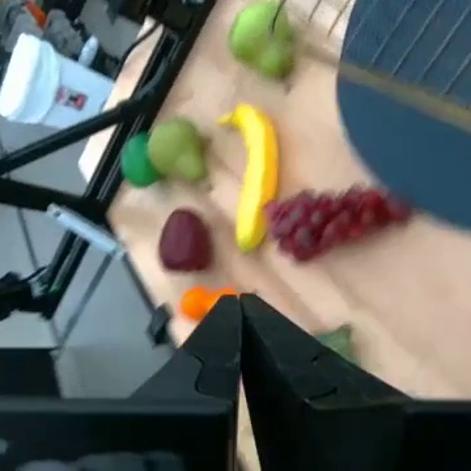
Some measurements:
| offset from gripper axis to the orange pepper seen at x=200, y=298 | left 0.5 centimetres and down 19.1 centimetres |
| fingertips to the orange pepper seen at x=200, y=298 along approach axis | 35.5 centimetres |
